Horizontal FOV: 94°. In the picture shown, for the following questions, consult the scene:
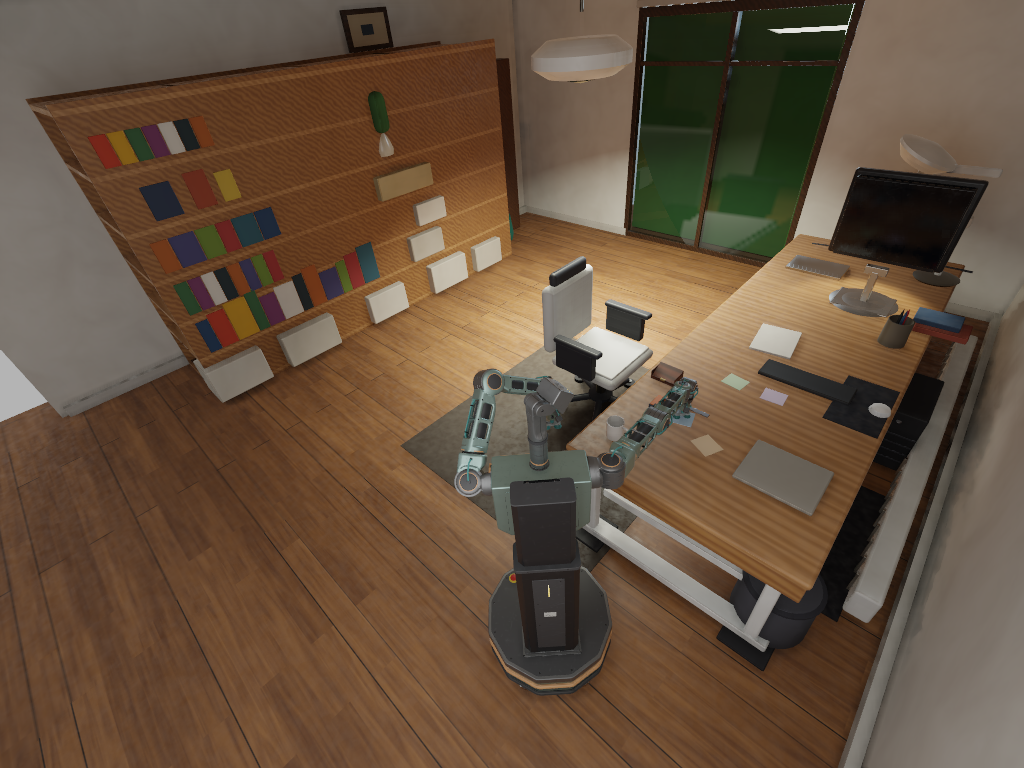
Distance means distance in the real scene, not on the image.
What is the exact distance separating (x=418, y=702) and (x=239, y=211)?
11.354 ft

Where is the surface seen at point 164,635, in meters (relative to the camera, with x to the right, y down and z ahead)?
(-1.806, 1.307, 2.462)

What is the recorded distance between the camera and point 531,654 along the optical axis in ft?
6.588

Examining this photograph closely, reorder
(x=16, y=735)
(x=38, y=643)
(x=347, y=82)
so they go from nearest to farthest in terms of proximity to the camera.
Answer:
(x=16, y=735)
(x=38, y=643)
(x=347, y=82)

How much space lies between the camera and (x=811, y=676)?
2.093 metres

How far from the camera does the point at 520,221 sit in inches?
266.53

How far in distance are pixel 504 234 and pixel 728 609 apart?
4.582 metres

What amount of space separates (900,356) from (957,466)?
798 mm

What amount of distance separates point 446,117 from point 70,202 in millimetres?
3068

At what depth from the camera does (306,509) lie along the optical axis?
303.3 cm

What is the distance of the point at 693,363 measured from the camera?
2.704 meters

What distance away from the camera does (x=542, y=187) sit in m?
6.632

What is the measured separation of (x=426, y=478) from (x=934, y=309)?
3381mm

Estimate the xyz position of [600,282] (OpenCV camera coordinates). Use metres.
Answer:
(0.959, -1.100, 5.135)

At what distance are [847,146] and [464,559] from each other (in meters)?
4.626

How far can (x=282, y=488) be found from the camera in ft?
10.455

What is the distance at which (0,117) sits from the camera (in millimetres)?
3126

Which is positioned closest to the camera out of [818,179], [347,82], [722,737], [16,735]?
[722,737]

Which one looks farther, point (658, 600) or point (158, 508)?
point (158, 508)

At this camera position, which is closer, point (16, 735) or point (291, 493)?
point (16, 735)

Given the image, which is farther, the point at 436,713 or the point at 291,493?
the point at 291,493

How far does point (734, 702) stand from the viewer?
2.039 metres

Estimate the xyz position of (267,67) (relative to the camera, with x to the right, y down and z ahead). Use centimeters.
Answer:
(-206.0, -266.7, 399.1)
